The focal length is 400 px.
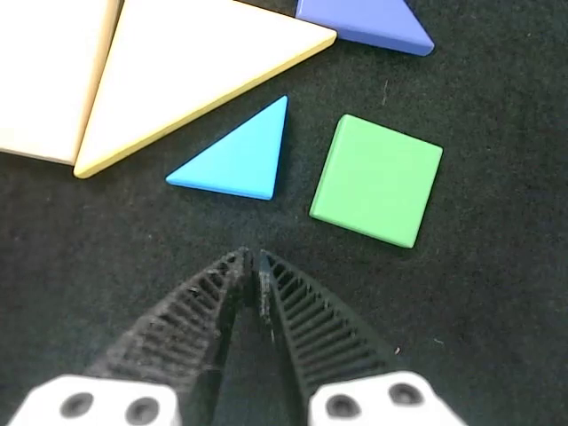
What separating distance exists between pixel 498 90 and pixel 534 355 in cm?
9.4

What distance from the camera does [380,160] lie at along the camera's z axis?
0.431 ft

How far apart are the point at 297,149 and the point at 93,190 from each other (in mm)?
68

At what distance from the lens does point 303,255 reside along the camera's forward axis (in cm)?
13.5

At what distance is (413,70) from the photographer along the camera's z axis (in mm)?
143

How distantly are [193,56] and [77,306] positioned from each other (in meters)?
0.09

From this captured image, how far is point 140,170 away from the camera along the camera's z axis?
0.436 ft

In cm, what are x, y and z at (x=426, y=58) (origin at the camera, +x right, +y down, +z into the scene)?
(5.3, -5.3, 14.4)

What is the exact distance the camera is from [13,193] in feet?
0.42

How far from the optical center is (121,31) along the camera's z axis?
13.2cm

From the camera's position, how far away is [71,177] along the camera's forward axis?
0.430ft

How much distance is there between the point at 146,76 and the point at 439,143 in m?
0.10

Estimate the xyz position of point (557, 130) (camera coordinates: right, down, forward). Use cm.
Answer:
(10.1, -2.8, 14.6)

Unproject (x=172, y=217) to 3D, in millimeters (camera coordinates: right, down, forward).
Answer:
(-35, 4, 133)

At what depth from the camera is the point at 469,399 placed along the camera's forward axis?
0.449ft

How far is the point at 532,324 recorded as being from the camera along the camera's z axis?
14.1 centimetres

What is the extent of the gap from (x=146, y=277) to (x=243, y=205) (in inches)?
1.53

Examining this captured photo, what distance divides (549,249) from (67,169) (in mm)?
167
